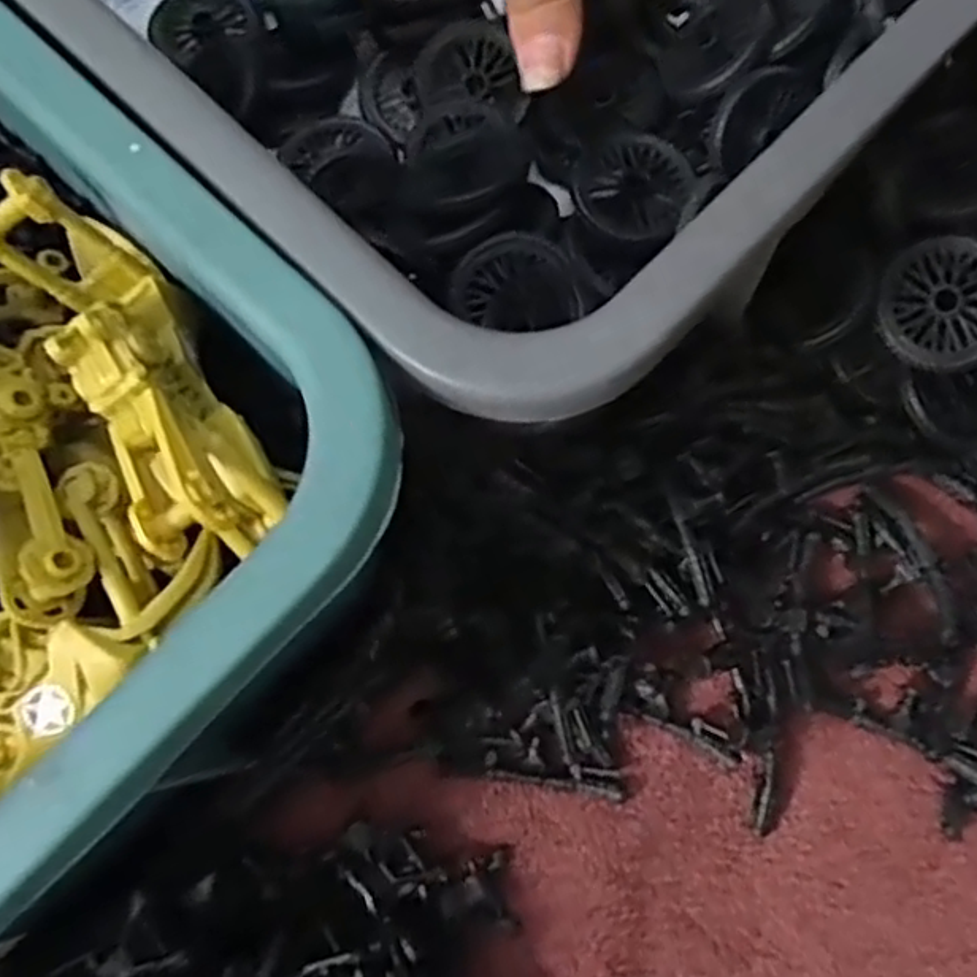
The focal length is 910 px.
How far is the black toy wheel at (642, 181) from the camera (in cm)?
27.2
